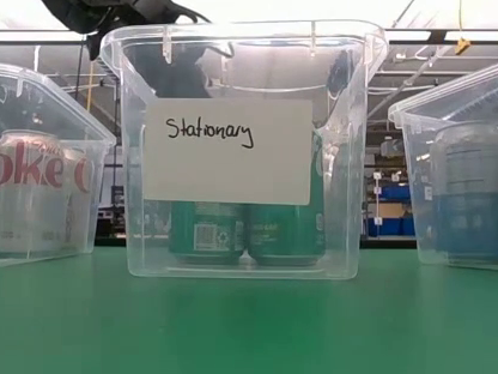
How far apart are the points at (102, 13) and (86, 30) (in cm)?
4.5
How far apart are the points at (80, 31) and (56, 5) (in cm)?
4.7
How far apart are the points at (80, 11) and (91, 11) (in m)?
0.017
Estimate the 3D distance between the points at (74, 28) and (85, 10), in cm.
4.9
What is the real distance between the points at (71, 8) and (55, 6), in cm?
3.0
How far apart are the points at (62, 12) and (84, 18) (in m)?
0.035
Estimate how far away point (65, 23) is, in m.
0.562
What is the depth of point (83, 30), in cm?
56.9
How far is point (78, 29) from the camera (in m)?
0.565
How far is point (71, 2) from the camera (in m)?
0.517
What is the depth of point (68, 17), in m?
0.546
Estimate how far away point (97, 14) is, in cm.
54.0
